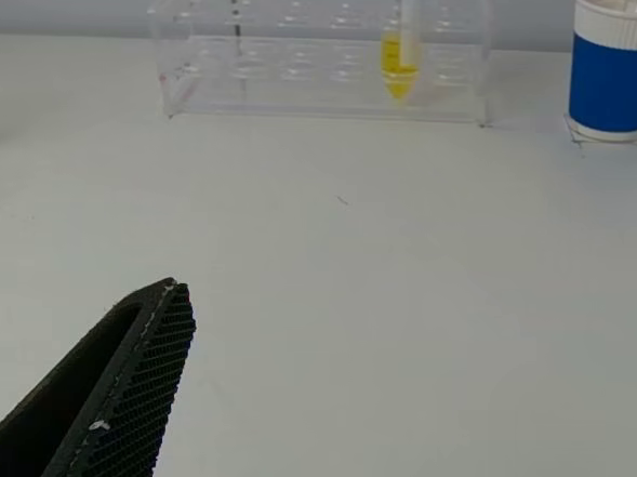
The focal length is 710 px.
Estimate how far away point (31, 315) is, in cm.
33.5
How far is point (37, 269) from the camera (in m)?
0.36
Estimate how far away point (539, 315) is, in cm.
34.8
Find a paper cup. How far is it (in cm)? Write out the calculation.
Position in the image: (626, 40)
Edges: (625, 141), (633, 12)
Size in the image = sqrt((633 - 625)^2 + (141 - 12)^2) = 129 px
True size: about 8.8 cm
Depth = focal length * true size / size in the image = 710 * 8.8 / 129 = 48.4 cm
